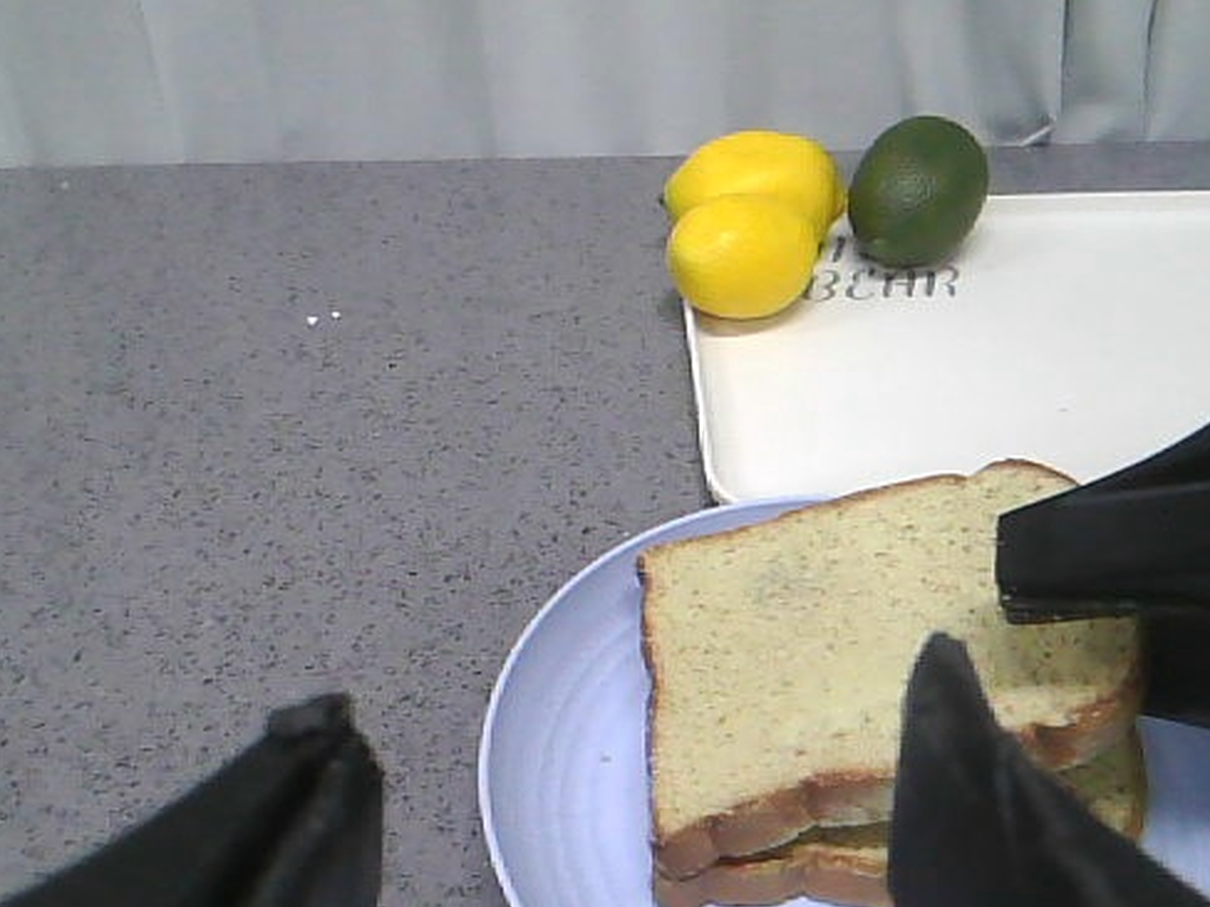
the green fruit seen at (921,184) aperture needed (cm) ... 6
the plate seen at (588,796)–the green fruit seen at (921,184) distance (cm) ... 36
which farther the plate seen at (588,796) or the green fruit seen at (921,184) ... green fruit
